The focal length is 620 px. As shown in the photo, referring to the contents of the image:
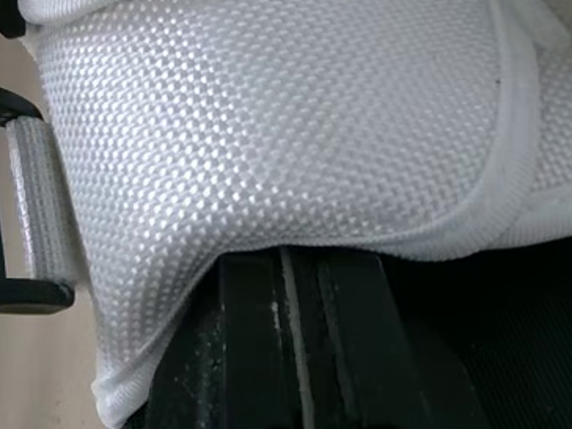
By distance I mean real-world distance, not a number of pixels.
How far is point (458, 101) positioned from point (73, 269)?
0.059 meters

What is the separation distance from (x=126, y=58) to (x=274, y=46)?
0.75 inches

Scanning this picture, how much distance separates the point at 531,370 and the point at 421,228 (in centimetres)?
3.4

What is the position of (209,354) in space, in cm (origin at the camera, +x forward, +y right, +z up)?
(6.3, -0.8, -1.4)

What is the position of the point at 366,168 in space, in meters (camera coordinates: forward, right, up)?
(0.072, 0.009, 0.005)

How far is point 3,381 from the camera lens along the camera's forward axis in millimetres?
124

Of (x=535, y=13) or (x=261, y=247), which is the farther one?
(x=535, y=13)

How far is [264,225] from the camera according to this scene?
6.9 centimetres

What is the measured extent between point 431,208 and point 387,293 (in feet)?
0.042

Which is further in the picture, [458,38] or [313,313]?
[458,38]

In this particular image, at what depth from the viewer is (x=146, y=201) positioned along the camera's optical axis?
0.073 metres

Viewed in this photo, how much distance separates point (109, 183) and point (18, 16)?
3.7cm

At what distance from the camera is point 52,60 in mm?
89

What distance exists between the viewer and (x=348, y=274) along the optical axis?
6.9 centimetres

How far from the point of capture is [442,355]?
68 millimetres

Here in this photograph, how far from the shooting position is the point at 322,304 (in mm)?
65

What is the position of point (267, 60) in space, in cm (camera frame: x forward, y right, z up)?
(7.5, -0.2, 1.9)

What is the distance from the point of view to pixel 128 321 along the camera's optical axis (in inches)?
3.03

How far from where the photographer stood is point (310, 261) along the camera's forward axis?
7.0cm

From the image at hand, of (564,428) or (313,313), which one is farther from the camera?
(564,428)

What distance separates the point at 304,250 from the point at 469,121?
2.6 cm
